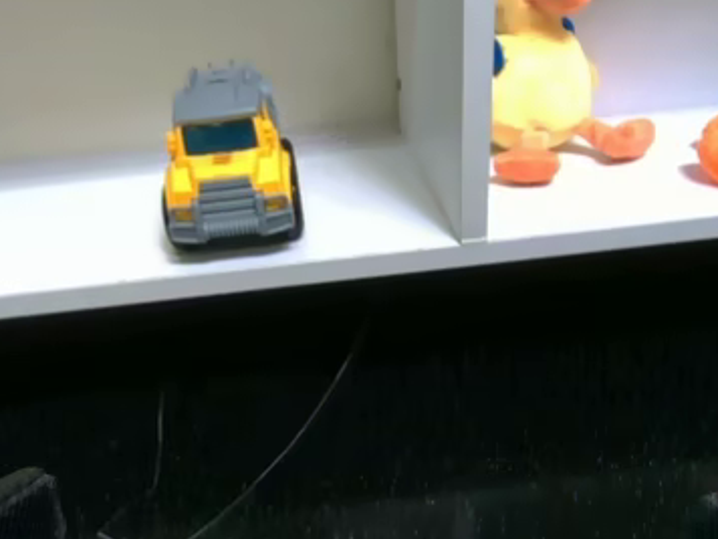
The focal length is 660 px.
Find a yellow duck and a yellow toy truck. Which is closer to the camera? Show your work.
Yellow duck: at (543, 69), depth ≈ 34.1 cm
Yellow toy truck: at (228, 202), depth ≈ 28.3 cm
Depths: 28.3 < 34.1
Closer to the camera: yellow toy truck
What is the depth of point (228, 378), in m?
0.381
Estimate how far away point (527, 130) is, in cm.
34.8
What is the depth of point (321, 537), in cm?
28.1
